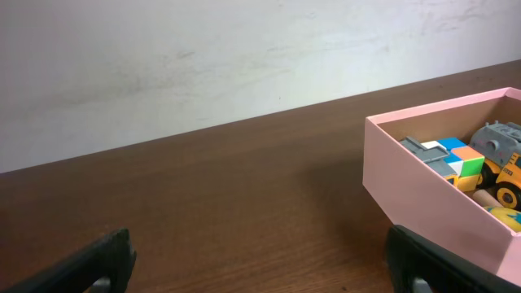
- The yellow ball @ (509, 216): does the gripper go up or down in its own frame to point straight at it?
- down
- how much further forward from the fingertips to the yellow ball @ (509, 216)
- 0.104 meters
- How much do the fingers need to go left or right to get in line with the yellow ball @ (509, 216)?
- 0.211 meters to the right
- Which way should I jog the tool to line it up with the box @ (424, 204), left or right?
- right
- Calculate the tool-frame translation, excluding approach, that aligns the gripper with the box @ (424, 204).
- 0.148 meters to the right, 0.079 meters down
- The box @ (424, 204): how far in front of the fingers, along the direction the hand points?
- 0.120 meters
